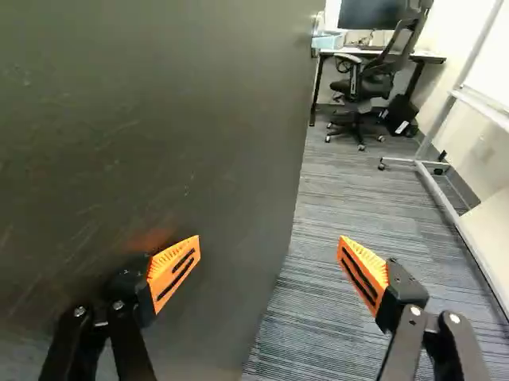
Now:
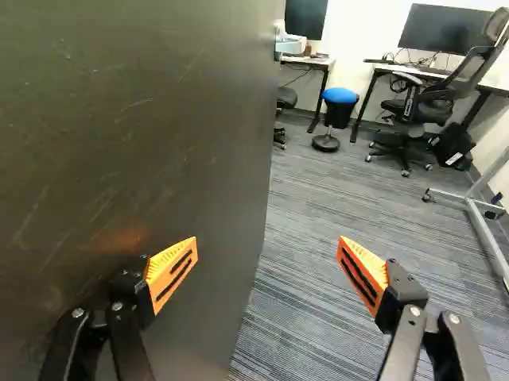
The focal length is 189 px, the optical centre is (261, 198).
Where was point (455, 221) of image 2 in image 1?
[408, 183]
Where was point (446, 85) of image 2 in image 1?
[382, 60]
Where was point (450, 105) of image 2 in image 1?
[390, 79]
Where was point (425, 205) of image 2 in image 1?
[381, 173]
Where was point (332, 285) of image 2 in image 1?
[306, 259]
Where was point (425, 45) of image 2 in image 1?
[362, 24]
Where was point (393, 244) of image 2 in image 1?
[356, 212]
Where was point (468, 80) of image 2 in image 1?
[401, 52]
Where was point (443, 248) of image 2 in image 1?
[400, 207]
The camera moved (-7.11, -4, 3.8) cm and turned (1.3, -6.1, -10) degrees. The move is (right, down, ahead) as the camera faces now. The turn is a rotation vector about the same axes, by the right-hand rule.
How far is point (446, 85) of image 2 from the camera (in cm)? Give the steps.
In image 1: (382, 60)
Lens distortion: too large to triangulate
Depth ≈ 137.3 cm
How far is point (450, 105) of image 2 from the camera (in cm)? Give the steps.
In image 1: (390, 79)
Lens distortion: too large to triangulate
Depth ≈ 156.9 cm
